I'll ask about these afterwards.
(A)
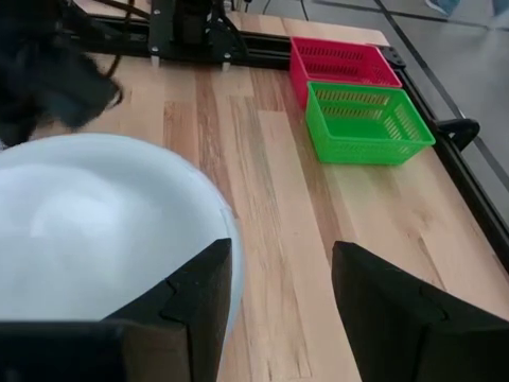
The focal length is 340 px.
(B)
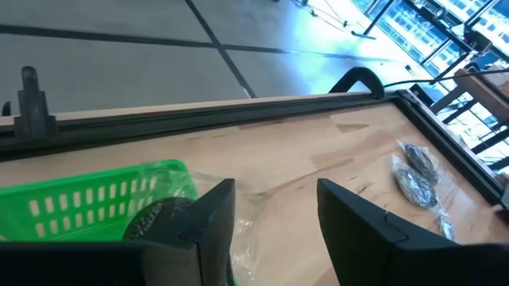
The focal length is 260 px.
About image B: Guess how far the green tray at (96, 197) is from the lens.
0.177 metres
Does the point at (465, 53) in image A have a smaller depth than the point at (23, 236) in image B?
no
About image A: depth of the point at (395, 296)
0.069 metres
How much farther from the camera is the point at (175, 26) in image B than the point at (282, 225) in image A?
1.684 metres
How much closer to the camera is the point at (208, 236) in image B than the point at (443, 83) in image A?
2.442 metres
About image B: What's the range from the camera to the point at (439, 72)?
3.774 metres
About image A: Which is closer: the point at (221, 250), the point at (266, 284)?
the point at (221, 250)
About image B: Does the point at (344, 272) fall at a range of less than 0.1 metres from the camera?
yes
